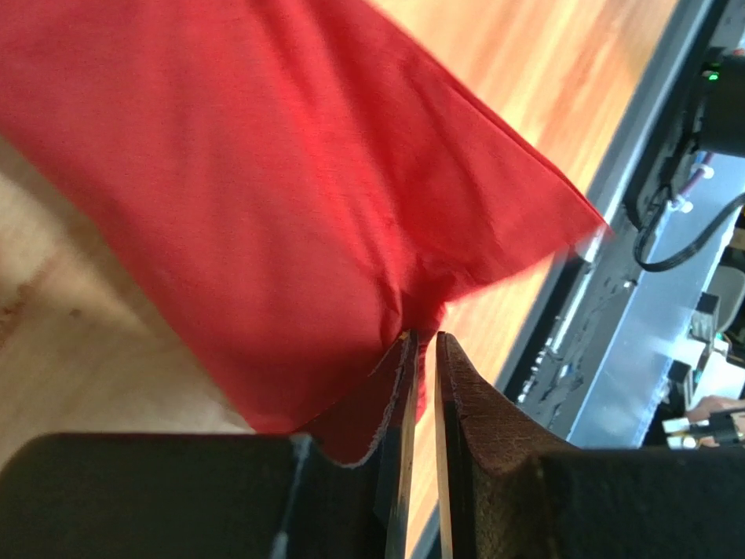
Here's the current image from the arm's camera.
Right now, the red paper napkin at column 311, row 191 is 5.9 centimetres from the gripper tips.
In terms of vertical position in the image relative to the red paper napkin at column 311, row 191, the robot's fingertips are further down.
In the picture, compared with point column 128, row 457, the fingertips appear higher.
